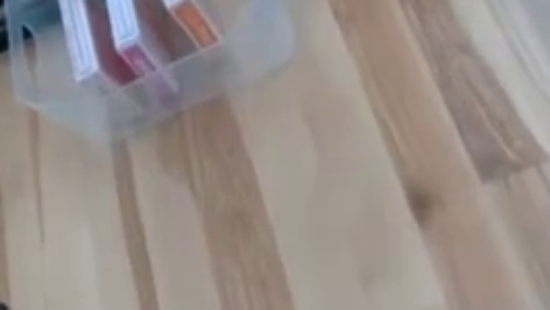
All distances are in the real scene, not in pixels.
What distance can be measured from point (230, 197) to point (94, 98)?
11.9 cm

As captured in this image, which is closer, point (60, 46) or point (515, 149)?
point (515, 149)

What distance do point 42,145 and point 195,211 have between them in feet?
0.537

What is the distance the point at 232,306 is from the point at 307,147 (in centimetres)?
11.9

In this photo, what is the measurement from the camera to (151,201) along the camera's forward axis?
1.600 ft

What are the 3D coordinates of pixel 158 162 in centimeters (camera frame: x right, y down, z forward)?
(-8.8, 0.6, 50.1)

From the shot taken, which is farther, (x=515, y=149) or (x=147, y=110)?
(x=147, y=110)

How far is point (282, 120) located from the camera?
48.2 cm

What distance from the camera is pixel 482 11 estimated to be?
468 millimetres

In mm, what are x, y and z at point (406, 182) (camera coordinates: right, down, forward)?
(82, 19, 432)

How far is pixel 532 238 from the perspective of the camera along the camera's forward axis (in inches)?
15.45

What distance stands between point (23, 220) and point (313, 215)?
240 mm

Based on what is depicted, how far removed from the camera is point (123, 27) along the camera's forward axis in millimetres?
469

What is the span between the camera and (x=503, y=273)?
0.388 m

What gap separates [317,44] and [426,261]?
0.182 metres

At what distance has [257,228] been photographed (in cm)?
45.1

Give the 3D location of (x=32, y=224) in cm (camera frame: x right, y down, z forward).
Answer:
(-19.3, 5.5, 51.6)

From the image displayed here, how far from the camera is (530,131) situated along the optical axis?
421 mm

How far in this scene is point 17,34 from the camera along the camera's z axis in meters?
0.503

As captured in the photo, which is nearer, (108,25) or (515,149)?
(515,149)

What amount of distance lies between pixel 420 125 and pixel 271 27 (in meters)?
0.123
